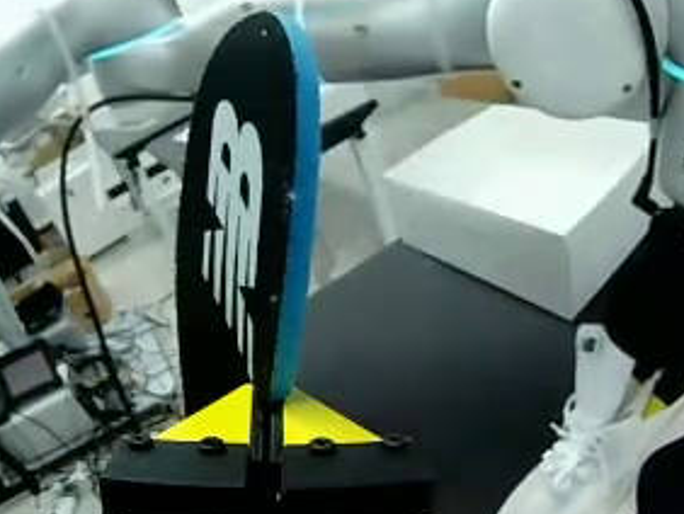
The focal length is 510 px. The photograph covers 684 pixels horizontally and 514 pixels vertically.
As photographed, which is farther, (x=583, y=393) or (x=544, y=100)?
(x=583, y=393)

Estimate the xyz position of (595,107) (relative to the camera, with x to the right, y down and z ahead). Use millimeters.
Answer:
(141, -77, 249)

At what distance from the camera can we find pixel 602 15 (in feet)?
0.714

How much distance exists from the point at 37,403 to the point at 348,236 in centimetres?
167.2

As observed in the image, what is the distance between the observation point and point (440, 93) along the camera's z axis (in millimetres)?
4066

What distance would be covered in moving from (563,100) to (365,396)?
0.496 metres

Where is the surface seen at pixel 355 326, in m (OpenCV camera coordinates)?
(0.021, 0.106, 0.789)

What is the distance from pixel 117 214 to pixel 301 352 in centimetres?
326.6

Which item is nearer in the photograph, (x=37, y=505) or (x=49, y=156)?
(x=37, y=505)

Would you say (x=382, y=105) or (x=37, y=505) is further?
(x=382, y=105)

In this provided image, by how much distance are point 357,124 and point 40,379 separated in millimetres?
1519

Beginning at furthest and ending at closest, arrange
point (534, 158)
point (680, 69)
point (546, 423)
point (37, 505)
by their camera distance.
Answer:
point (37, 505)
point (534, 158)
point (546, 423)
point (680, 69)

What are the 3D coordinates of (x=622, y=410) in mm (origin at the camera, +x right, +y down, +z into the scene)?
(229, 127, 359)

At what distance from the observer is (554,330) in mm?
634

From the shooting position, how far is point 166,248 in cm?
337.9

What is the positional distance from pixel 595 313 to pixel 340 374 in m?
0.360

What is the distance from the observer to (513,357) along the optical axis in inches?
24.64

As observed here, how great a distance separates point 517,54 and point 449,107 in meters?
3.675

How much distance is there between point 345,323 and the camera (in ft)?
2.622

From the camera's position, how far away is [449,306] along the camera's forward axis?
75.1cm

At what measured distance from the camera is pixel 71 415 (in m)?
1.679

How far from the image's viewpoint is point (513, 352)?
630 millimetres

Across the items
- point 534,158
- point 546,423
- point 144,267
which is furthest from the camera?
point 144,267
